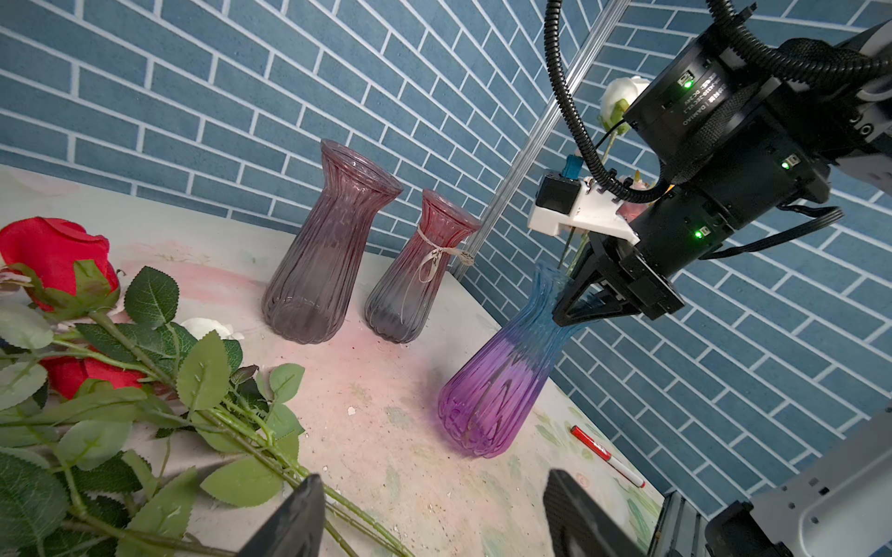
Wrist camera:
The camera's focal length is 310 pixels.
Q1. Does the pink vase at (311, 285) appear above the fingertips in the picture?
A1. Yes.

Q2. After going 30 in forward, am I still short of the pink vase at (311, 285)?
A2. No.

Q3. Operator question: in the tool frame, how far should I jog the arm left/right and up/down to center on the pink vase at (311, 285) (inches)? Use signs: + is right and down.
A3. (-5.4, 2.2)

